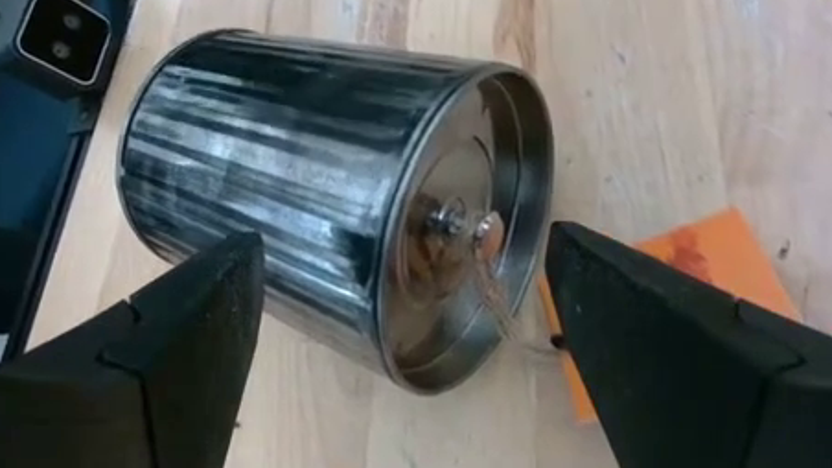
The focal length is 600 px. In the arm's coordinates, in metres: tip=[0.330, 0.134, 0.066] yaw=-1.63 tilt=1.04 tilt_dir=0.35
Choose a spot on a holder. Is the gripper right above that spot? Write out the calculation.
Holder: at (326, 225)
Where the gripper would land: (402, 248)
Error right in the image ~ -0.013 m
Error up in the image ~ 0.006 m
Image right, in the arm's axes = (cos(yaw), sin(yaw)) = (cos(-1.63), sin(-1.63)) = (-0.059, -0.998)
Image up, in the arm's axes = (-sin(yaw), cos(yaw)) = (0.998, -0.059)
Move = error right * image right + error up * image up = -0.013 * (-0.059, -0.998) + 0.006 * (0.998, -0.059) = (0.007, 0.013) m
Goal = tip + move = (0.330, 0.134) + (0.007, 0.013) = (0.337, 0.147) m
Distance to move = sqrt(0.007**2 + 0.013**2) = 0.015 m
Lined up (within 0.02 m)? 0.015 < 0.02, so yes
